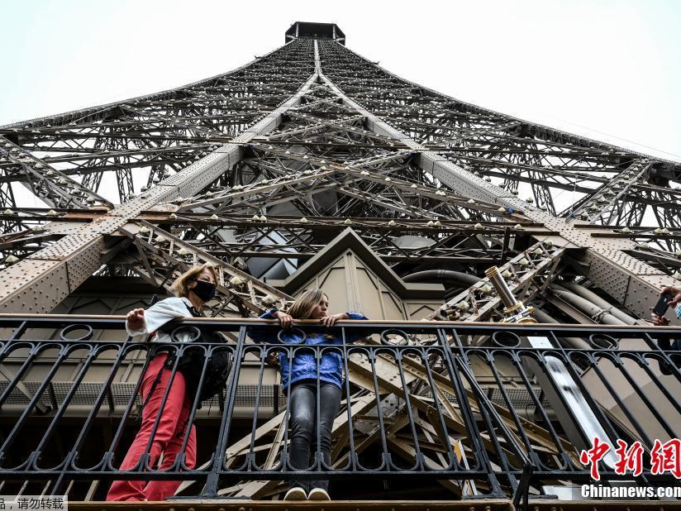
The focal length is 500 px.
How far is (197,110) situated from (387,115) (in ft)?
27.3

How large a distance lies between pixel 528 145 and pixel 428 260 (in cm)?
1250

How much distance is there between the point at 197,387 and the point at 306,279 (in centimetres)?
396

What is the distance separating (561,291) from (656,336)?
9.29 feet

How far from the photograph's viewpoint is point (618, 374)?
5.25m

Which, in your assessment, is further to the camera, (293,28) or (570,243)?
(293,28)

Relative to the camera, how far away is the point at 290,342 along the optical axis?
376 cm

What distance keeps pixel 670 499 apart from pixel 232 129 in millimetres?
21537

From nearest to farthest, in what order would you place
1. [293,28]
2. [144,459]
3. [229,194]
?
[144,459] < [229,194] < [293,28]

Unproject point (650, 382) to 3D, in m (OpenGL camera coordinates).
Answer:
(2.99, -1.22, -4.78)

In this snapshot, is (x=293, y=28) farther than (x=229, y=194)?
Yes

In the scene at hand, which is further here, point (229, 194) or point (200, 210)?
point (200, 210)

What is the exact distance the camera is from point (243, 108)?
69.7 ft

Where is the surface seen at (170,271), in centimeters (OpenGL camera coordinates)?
(-212, -20, -618)

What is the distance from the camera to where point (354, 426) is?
16.1ft

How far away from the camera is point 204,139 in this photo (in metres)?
13.1

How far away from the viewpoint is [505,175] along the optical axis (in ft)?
47.6

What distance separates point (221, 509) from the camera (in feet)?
7.91

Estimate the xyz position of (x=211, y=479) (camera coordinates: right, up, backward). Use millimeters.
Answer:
(-674, -1171, -2597)

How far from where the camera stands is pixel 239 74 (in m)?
32.4

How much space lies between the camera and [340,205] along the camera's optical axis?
16422mm

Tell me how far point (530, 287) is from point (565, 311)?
526 millimetres

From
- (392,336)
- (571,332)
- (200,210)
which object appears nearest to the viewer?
(571,332)
